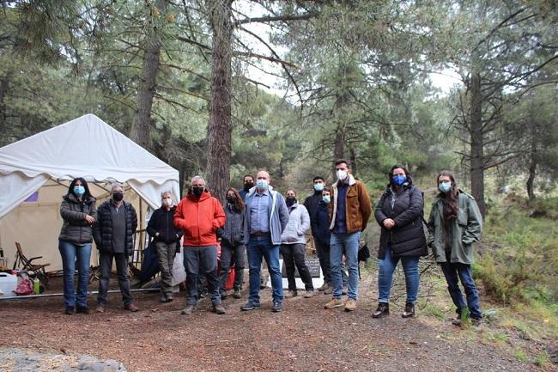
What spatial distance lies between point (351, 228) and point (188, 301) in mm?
2279

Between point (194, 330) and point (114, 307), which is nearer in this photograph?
point (194, 330)

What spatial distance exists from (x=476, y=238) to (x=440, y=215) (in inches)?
17.4

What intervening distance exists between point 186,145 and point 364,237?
8070mm

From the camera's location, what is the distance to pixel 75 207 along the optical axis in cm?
576

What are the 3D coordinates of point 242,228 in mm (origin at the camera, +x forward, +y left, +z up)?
(6262, 504, -593)

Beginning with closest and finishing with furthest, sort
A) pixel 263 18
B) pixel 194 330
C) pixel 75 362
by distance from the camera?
1. pixel 75 362
2. pixel 194 330
3. pixel 263 18

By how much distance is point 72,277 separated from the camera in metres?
5.76

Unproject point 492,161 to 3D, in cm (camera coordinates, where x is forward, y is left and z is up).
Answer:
(1384, -652, 73)

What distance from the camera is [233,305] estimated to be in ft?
20.1

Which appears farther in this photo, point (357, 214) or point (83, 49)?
point (83, 49)

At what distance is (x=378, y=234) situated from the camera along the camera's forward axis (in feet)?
37.3

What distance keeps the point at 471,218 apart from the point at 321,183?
2.60 meters

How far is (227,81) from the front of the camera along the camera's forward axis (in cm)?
740

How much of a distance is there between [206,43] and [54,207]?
4.75 metres

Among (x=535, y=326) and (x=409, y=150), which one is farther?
(x=409, y=150)

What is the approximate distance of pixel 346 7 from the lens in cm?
668

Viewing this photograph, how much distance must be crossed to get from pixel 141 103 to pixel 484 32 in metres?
7.20

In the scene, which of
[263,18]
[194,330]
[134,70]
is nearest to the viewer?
[194,330]

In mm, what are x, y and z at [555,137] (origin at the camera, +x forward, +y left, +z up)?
(12773, -7809, 1380)

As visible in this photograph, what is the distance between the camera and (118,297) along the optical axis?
7.07 meters

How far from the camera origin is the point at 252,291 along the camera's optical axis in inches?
229

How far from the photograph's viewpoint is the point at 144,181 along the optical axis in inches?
277
